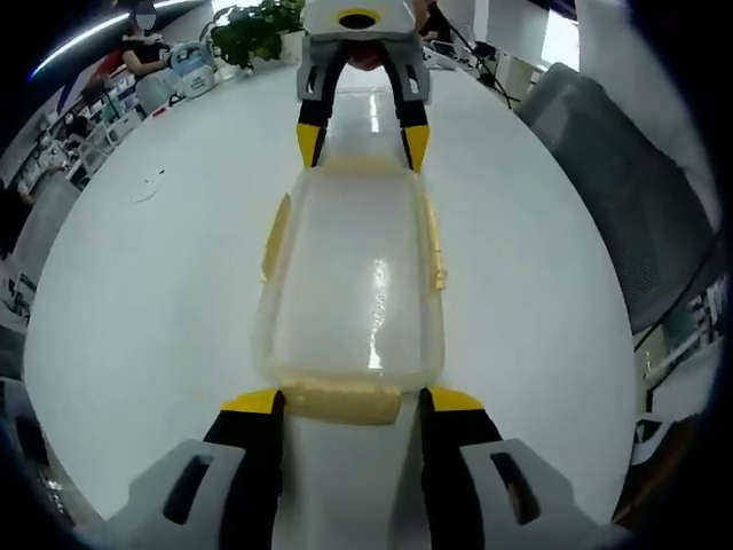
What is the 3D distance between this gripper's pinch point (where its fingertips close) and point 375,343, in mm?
19

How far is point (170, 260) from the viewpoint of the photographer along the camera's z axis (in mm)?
172

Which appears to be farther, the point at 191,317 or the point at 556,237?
the point at 556,237

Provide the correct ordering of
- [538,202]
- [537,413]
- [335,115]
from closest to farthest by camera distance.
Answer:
[537,413], [538,202], [335,115]

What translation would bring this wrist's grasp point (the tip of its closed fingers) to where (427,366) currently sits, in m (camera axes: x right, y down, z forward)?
(0.040, 0.000, 0.005)

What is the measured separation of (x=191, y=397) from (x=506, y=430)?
20.7 centimetres

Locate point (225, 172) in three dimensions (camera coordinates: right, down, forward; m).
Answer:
(-0.156, -0.119, 0.224)

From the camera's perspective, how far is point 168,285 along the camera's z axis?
16.0 centimetres

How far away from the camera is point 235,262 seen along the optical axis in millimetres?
167

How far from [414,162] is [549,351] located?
18.6 cm

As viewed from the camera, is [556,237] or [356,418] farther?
[556,237]

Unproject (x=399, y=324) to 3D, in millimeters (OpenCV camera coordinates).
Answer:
(21, 28, 140)

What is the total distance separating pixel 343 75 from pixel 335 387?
0.557 metres

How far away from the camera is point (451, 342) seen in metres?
0.138

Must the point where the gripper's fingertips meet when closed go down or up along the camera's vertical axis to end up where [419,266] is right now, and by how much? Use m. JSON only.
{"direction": "up", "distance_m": 0.058}

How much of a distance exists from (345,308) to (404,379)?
54 mm

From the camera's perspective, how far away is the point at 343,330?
5.43 inches

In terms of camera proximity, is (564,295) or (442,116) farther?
(442,116)

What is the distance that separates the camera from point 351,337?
0.136m

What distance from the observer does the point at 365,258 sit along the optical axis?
0.161 m

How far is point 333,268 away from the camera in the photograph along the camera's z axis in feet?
0.517

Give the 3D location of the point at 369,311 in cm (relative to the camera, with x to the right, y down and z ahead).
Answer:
(0.4, 2.0, 14.4)

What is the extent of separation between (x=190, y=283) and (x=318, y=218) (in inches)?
4.64

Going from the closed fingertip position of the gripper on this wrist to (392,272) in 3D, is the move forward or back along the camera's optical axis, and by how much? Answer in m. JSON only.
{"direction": "forward", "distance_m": 0.032}

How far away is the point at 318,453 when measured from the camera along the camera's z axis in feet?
0.358

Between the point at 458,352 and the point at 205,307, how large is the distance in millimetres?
176

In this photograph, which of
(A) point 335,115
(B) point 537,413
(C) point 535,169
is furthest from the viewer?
(A) point 335,115
